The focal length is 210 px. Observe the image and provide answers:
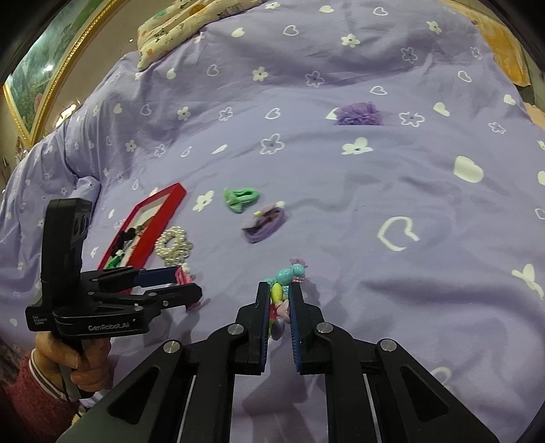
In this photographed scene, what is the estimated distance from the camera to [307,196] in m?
0.233

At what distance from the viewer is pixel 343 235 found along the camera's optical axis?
0.181 m

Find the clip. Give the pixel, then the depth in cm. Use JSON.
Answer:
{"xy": [182, 274], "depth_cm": 21.4}

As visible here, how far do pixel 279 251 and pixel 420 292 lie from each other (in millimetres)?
131

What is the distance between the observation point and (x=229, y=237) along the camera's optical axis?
245mm

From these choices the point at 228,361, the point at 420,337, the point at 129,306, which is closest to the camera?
the point at 228,361

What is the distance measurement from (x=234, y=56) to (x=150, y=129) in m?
0.342

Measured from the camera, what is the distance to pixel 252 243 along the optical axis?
0.224 metres

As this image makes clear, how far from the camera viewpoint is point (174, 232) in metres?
0.296

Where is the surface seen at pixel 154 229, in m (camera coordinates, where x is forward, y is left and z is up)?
(0.312, 0.208, 0.008)

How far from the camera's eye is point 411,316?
4.32 inches

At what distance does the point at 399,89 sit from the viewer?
31.5cm

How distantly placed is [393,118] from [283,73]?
0.986 ft

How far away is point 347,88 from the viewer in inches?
14.34

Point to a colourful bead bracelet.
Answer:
(290, 273)

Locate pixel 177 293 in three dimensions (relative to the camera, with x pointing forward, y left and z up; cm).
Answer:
(16.9, 8.9, -5.4)

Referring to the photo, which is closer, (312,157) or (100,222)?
(312,157)

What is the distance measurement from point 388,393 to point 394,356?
0.016 meters

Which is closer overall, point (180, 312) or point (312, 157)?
point (180, 312)
